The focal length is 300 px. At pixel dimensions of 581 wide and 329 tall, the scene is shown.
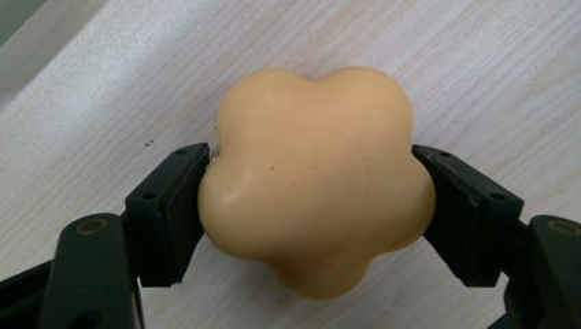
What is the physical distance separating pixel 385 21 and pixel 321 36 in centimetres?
2.2

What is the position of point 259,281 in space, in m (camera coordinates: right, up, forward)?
(-0.012, -0.045, 0.114)

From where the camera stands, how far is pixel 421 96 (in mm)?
105

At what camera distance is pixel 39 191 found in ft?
0.339

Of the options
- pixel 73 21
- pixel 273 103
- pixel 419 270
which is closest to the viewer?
pixel 273 103

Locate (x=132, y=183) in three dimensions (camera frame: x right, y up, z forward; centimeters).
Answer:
(-5.6, -0.6, 10.5)

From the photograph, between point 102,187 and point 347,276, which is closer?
point 347,276

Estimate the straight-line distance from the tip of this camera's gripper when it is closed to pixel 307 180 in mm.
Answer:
45

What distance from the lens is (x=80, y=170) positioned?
0.103m

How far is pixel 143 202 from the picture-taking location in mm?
65

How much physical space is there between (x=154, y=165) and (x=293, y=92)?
0.205 feet

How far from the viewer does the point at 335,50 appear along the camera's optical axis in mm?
101

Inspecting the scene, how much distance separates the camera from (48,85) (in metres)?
0.097

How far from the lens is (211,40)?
0.321 feet

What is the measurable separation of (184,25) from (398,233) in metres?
0.091

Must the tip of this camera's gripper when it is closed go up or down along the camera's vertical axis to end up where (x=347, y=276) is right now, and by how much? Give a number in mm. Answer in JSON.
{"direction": "down", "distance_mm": 26}

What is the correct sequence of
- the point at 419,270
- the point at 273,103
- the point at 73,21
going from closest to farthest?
the point at 273,103, the point at 73,21, the point at 419,270

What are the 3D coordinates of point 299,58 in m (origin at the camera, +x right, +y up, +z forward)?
(0.003, 0.036, 0.100)

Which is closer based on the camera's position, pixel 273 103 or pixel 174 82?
pixel 273 103

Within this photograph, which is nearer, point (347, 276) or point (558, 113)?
point (347, 276)

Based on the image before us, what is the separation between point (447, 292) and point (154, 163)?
4.89 inches

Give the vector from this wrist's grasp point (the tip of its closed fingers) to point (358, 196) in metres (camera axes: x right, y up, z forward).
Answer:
(0.006, -0.005, -0.043)

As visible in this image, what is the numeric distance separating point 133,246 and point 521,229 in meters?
0.091

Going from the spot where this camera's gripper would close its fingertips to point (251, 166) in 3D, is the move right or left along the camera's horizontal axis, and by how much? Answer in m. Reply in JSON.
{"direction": "left", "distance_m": 0.019}

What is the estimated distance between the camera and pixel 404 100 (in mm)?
73

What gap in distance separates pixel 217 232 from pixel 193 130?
1.83 inches

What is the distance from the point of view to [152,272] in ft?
0.232
